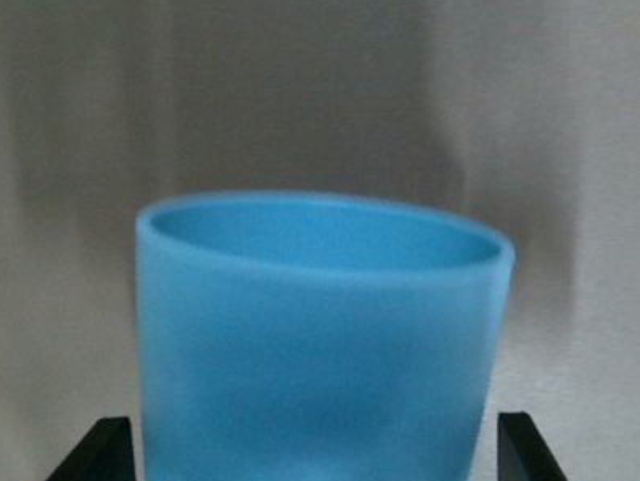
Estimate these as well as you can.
Camera distance of pixel [0, 251]?

Approximately 19 cm

Camera distance of the cup at pixel [324, 359]?

Approximately 11 cm

Camera distance of pixel [361, 92]?

Approximately 16 cm

